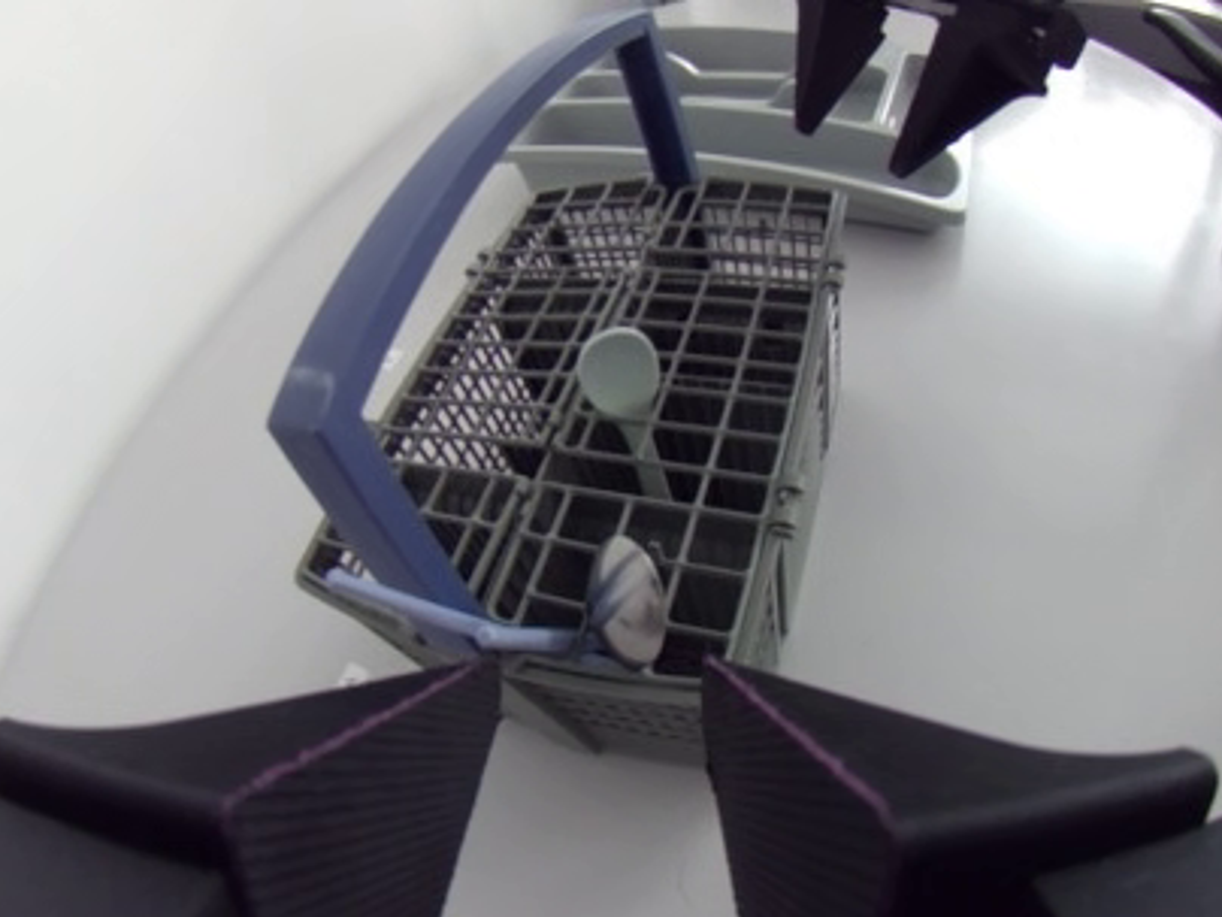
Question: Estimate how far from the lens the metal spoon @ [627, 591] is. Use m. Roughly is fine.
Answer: ~0.16m

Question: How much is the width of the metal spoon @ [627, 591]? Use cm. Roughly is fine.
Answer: ~2cm

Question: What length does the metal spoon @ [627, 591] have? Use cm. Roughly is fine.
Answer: ~3cm

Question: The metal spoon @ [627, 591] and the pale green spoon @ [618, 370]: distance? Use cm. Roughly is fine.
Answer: ~7cm

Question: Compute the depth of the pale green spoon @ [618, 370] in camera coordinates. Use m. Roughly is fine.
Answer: ~0.20m

